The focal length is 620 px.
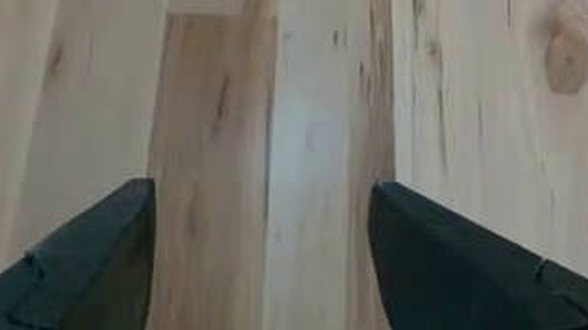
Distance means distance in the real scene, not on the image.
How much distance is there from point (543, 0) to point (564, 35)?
0.016 m

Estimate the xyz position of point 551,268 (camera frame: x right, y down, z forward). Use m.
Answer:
(0.030, 0.012, 0.079)

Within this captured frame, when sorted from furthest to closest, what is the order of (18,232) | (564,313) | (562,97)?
(562,97)
(18,232)
(564,313)

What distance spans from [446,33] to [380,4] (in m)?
0.028

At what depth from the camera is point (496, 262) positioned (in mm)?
80

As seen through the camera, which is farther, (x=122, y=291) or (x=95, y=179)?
(x=95, y=179)

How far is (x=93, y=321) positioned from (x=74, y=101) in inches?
6.73

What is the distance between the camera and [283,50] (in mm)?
234

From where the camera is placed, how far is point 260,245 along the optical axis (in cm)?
21.3

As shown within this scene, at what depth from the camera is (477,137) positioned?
0.758 feet

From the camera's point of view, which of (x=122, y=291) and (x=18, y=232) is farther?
(x=18, y=232)

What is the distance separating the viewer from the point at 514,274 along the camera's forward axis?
0.077m

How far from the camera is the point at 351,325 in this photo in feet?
0.688

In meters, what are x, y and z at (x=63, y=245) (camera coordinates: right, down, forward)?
(-0.029, 0.010, 0.075)

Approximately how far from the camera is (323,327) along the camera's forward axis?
0.684 feet

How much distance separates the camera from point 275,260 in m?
0.213

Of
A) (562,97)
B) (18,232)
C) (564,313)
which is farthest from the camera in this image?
(562,97)

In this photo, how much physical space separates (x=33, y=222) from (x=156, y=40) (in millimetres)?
81

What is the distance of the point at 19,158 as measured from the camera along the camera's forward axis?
213mm

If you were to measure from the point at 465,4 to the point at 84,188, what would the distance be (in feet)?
0.531

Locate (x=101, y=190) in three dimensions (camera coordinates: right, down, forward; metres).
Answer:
(-0.068, 0.009, 0.213)

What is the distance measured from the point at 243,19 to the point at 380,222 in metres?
0.150

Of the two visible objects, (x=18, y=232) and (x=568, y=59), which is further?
(x=568, y=59)
